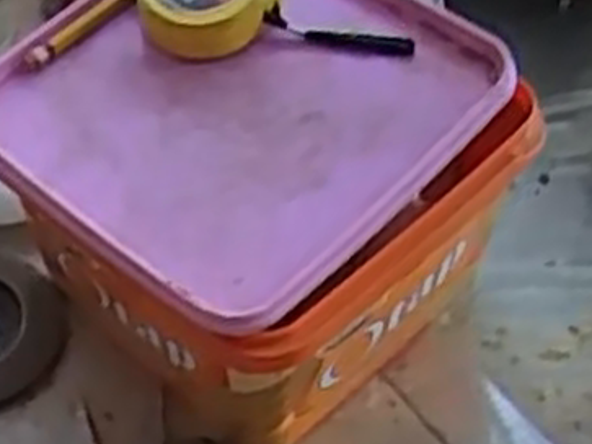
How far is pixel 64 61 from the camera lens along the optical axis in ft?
1.969

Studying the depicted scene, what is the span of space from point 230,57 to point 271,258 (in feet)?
0.398

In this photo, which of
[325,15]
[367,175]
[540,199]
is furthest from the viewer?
[540,199]

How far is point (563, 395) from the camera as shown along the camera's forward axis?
636 millimetres

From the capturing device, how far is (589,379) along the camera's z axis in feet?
2.101

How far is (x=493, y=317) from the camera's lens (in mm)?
657

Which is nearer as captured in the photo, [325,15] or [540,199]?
[325,15]

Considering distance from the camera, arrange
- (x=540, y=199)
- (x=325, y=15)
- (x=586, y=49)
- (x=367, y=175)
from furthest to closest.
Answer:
(x=586, y=49)
(x=540, y=199)
(x=325, y=15)
(x=367, y=175)

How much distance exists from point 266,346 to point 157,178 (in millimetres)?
98

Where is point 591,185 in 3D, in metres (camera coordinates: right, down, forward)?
(0.160, -0.019, 0.730)

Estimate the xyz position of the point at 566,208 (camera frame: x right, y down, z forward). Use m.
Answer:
(0.145, -0.007, 0.718)

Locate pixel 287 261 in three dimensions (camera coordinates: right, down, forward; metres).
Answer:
(-0.003, 0.016, 0.518)

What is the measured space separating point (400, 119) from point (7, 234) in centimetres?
23.6

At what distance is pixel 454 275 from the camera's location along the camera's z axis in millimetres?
640

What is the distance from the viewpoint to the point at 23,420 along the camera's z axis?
619 mm

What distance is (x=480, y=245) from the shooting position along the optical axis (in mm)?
646

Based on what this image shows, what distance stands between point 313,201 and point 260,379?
7.7 centimetres

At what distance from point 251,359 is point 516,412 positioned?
0.170 metres

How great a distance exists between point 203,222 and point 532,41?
351mm

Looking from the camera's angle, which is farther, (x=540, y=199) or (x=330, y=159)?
(x=540, y=199)

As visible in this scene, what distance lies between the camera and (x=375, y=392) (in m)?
0.629

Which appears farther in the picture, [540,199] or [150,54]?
[540,199]

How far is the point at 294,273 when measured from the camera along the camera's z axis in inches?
20.23
